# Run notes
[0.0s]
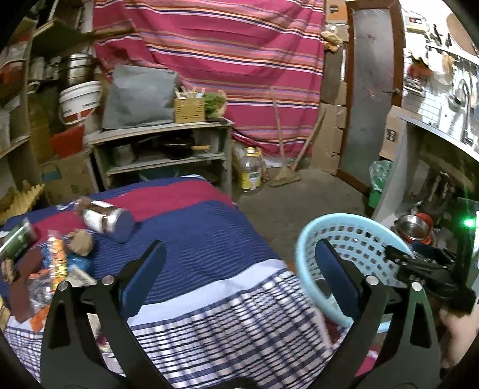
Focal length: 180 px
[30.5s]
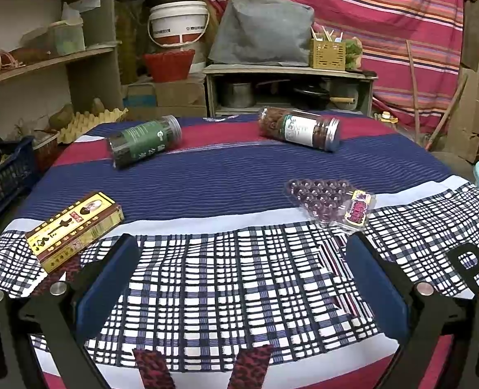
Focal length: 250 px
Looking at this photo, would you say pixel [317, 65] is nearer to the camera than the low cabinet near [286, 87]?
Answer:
yes
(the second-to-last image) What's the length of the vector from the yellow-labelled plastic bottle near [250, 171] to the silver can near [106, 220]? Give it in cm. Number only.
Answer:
113.0
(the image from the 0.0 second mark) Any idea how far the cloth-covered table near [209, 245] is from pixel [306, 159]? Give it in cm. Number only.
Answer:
171.8
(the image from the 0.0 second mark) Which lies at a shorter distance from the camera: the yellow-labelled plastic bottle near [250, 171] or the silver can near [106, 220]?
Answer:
silver can
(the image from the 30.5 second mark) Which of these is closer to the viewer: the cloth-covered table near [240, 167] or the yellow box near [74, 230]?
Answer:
yellow box
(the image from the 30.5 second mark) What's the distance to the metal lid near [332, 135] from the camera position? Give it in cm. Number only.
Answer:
38.8
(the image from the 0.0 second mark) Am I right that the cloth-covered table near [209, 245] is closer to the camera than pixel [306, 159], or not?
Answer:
yes
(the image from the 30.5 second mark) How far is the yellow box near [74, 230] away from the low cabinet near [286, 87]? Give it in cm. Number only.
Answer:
115.3
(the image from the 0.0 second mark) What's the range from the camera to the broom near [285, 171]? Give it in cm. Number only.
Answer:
157.7
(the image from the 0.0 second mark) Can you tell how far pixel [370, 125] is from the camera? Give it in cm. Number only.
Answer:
124.0
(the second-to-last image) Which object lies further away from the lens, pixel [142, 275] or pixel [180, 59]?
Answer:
pixel [180, 59]
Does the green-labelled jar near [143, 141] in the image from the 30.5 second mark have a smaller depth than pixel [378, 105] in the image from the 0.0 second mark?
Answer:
yes
